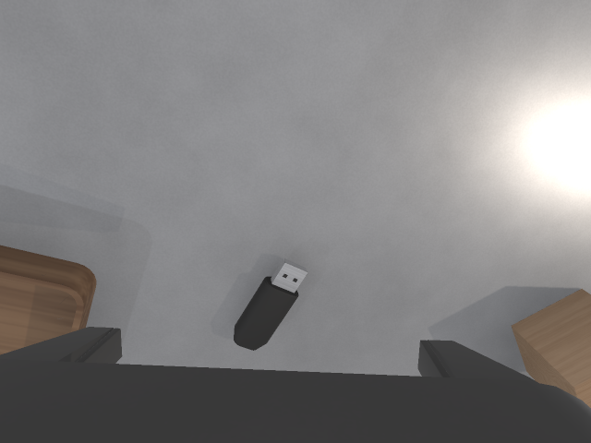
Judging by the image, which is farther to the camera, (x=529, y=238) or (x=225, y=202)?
(x=529, y=238)

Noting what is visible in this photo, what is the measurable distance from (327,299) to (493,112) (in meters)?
0.112

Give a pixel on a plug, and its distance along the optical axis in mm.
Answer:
[269,305], 170 mm

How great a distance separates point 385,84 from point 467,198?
6.8cm

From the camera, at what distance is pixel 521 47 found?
0.151m

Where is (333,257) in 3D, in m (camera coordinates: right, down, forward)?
(0.018, 0.017, 0.177)

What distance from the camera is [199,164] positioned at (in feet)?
0.490

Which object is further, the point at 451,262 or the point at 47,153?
the point at 451,262

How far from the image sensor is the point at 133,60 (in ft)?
0.429

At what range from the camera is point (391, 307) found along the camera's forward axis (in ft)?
0.643

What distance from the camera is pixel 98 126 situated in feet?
0.452

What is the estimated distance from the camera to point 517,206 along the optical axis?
183 millimetres

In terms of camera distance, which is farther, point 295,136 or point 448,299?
point 448,299

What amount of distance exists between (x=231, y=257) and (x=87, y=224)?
0.194 feet

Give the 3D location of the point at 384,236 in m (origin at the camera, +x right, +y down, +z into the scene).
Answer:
(0.042, 0.007, 0.177)

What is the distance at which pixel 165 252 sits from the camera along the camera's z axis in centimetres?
16.2

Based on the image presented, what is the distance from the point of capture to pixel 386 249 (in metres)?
0.181

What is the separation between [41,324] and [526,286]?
238mm

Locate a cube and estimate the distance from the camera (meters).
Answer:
(560, 344), 0.195 meters
